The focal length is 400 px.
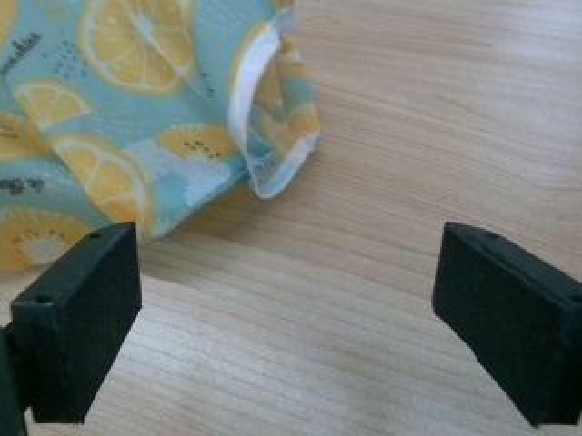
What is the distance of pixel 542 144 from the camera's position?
0.197 m

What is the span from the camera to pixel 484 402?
0.133 metres

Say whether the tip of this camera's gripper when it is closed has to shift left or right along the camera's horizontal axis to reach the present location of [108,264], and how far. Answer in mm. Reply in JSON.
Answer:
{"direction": "left", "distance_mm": 35}

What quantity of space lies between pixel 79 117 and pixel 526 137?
20.0 cm

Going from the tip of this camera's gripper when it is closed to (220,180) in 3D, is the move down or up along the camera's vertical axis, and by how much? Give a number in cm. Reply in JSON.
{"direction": "up", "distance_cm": 2.0}

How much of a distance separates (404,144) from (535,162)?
58 millimetres

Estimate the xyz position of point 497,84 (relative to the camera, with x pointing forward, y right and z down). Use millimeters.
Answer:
(221, 110, -72)

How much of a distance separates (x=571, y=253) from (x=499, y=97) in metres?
0.092

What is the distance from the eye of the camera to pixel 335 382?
13.3 centimetres

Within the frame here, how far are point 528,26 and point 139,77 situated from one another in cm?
23.7

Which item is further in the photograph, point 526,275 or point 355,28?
point 355,28

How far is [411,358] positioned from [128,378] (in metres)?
0.097

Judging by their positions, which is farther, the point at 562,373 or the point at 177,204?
the point at 177,204

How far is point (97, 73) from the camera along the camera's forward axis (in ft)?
0.454

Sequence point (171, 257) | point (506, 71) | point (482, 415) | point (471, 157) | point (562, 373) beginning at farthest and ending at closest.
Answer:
1. point (506, 71)
2. point (471, 157)
3. point (171, 257)
4. point (482, 415)
5. point (562, 373)

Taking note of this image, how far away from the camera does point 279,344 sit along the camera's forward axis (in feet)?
0.458

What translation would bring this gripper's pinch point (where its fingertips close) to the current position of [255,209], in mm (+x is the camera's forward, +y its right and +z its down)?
(58, -14, -10)

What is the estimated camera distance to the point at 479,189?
0.181 m

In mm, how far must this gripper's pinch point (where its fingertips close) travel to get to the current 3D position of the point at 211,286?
52

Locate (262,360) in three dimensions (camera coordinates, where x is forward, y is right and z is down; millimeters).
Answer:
(136, -10, 49)

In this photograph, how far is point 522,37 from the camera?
24.6 centimetres

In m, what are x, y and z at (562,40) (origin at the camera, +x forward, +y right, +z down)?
(0.244, 0.157, -0.103)

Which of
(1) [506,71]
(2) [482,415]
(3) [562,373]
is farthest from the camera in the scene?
(1) [506,71]

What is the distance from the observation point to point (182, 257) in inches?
6.17

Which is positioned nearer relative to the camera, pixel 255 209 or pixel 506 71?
pixel 255 209

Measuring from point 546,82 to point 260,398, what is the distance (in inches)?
8.55

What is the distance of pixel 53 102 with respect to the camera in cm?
13.8
